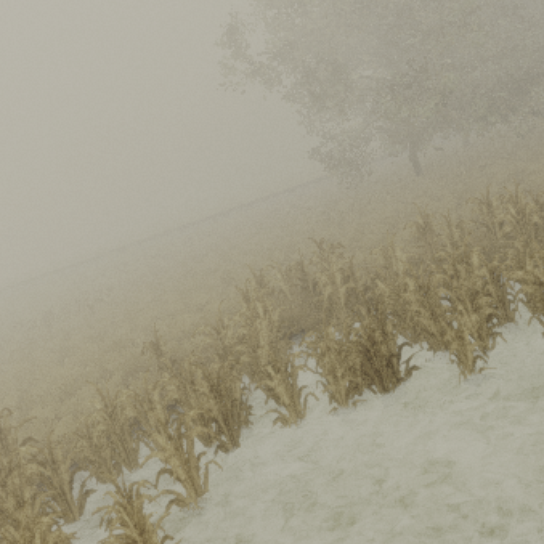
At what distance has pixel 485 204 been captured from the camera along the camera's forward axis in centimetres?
1149

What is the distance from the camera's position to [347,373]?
332 inches

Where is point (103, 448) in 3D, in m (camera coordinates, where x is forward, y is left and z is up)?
(8.44, 2.60, -2.71)

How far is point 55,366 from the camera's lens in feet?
49.4

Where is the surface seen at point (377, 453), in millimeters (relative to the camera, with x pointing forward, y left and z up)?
(7859, -1606, -2669)

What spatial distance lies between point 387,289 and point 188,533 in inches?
195

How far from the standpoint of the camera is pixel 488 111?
2219 cm

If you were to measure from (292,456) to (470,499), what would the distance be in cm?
288

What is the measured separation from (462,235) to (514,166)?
34.6 feet

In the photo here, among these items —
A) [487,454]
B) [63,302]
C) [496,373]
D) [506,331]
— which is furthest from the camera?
[63,302]

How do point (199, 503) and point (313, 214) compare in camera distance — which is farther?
point (313, 214)

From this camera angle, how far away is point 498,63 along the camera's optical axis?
23739 mm

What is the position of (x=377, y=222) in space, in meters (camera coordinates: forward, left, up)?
(18.90, -4.00, 1.92)

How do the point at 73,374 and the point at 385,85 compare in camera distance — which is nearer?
the point at 73,374

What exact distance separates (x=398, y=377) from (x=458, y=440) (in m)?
1.40

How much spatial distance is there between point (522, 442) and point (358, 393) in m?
2.53

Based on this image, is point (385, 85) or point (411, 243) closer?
point (411, 243)

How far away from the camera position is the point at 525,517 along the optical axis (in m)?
5.93

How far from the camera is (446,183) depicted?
21139 mm

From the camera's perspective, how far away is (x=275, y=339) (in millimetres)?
10474

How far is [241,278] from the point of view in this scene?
55.6ft

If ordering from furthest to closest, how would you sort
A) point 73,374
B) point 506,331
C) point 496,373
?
point 73,374, point 506,331, point 496,373
